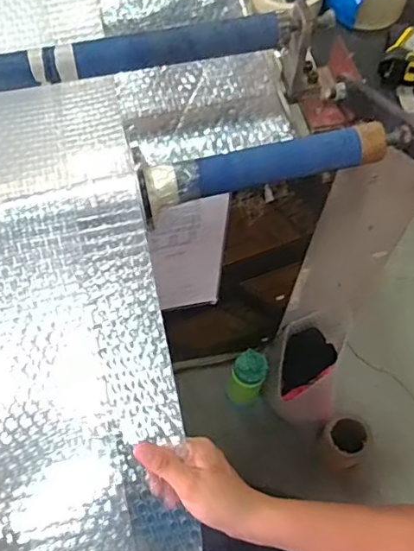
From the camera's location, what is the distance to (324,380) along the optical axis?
1.167m

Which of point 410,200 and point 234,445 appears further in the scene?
point 234,445

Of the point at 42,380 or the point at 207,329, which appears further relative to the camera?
the point at 207,329

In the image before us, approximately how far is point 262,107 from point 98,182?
0.870 ft

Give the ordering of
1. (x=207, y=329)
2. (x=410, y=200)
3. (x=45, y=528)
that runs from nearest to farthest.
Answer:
(x=45, y=528), (x=410, y=200), (x=207, y=329)

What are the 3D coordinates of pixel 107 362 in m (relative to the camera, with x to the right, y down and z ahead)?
(-0.087, 0.076, 0.449)

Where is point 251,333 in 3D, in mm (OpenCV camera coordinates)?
(85, 115, 1023)

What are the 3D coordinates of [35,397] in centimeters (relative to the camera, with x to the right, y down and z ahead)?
(-14.9, 10.6, 43.6)

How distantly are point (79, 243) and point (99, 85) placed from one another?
0.294 m

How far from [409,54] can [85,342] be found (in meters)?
0.518

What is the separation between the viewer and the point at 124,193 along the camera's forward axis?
49.1 centimetres

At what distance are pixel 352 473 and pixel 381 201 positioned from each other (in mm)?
637

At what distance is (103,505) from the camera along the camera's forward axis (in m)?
0.416

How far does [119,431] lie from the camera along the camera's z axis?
0.435 metres

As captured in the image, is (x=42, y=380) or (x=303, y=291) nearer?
(x=42, y=380)

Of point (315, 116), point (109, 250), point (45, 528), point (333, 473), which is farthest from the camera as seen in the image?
point (333, 473)

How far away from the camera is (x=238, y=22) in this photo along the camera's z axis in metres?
0.612

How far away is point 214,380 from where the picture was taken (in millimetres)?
1218

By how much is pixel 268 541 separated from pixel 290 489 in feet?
2.696

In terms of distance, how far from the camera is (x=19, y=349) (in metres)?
0.447

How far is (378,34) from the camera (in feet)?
2.409

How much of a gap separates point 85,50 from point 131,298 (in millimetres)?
295

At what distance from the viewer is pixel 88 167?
0.629 meters
